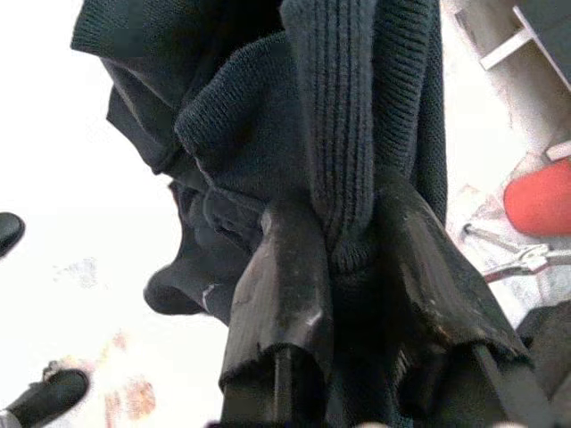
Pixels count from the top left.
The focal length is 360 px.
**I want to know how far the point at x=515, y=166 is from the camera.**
The depth is 111.5 centimeters.

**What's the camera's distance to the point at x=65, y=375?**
Around 63.5 centimeters.

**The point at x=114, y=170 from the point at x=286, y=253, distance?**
76.4 centimeters

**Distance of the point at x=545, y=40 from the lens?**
It's 94.0 centimeters away.

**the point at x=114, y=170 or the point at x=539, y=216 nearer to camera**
the point at x=114, y=170

